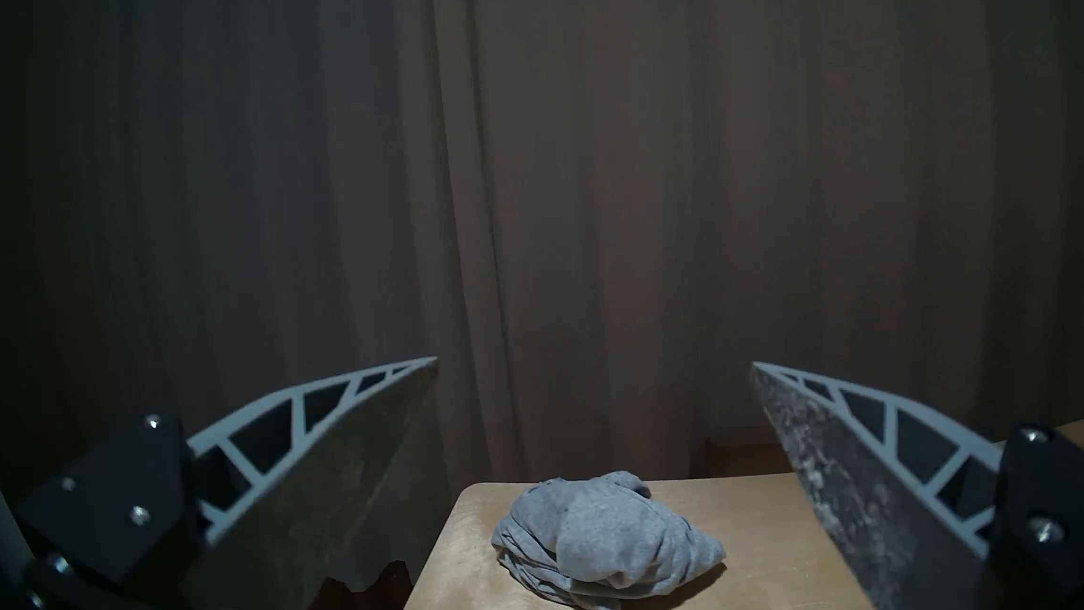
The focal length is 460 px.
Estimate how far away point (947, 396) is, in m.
0.911
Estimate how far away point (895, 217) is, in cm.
90.3
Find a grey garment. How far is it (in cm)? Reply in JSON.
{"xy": [594, 544], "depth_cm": 27.7}
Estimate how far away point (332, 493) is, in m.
0.071
